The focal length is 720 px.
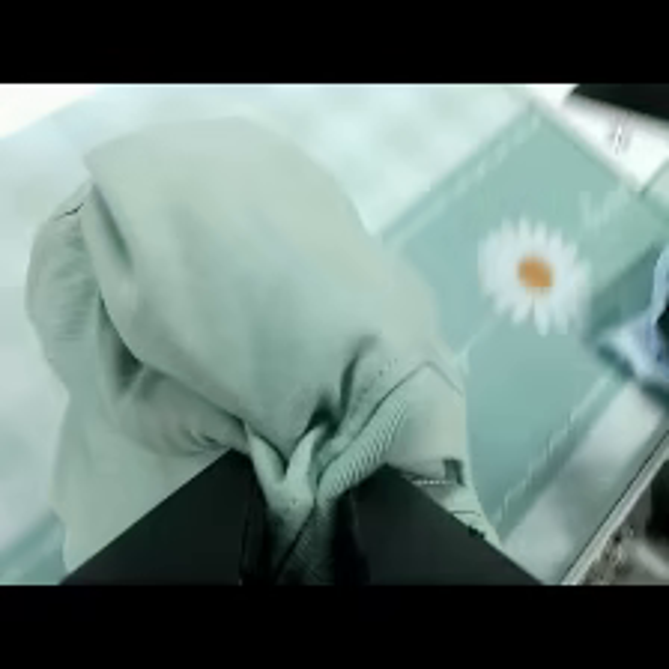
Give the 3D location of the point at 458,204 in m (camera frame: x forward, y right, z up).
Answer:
(0.679, 0.139, 0.134)

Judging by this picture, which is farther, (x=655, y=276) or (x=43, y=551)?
(x=655, y=276)

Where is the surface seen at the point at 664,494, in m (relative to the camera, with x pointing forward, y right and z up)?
(0.583, 0.287, -0.121)

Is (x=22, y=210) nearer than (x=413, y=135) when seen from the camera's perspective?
Yes

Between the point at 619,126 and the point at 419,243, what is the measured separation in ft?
0.995

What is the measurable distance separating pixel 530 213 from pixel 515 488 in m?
0.274

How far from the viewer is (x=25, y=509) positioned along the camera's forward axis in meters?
0.483

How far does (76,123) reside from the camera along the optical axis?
1.999ft

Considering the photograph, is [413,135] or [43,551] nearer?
[43,551]

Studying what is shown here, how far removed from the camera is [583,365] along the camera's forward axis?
0.645m

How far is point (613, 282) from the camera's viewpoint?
69.0 centimetres

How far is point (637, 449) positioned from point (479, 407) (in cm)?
15.1

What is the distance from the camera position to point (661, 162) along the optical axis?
2.527 ft

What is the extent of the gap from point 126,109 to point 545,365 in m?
0.432

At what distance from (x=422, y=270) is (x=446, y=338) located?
0.067m

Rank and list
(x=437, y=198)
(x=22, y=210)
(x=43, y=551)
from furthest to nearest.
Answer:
(x=437, y=198) > (x=22, y=210) > (x=43, y=551)

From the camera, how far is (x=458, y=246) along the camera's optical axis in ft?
2.163

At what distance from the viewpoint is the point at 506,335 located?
635 millimetres

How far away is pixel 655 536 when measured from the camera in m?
0.578

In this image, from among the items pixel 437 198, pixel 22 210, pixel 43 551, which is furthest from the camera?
pixel 437 198

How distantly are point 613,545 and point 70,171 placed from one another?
0.531m

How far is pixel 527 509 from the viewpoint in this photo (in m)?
0.580

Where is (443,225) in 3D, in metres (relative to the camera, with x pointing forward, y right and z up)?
(0.665, 0.123, 0.112)
